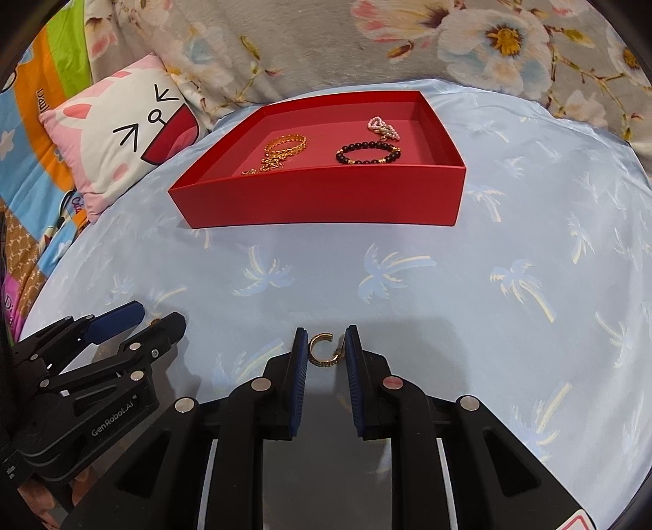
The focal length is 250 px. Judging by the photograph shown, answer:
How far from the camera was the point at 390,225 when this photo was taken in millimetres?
178

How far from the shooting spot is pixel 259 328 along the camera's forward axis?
142 millimetres

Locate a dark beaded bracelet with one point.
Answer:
(366, 153)

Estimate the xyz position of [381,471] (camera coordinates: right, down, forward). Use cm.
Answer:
(2.4, 8.7, 8.4)

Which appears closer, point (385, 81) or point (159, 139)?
point (385, 81)

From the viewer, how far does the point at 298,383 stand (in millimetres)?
83

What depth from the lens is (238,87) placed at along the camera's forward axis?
435 millimetres

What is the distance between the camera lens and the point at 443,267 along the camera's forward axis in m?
0.147

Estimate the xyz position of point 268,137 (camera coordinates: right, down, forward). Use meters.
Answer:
(-0.093, -0.212, 0.344)

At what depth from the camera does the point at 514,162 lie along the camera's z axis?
0.676 feet

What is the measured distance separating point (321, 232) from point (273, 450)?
5.75 inches

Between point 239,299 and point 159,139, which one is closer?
point 239,299

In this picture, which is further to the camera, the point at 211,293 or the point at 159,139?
the point at 159,139

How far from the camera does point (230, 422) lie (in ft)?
0.193

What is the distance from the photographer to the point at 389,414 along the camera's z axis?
2.58 inches

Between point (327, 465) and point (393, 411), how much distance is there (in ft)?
0.176

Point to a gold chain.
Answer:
(283, 151)

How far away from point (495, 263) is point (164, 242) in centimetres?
29.5
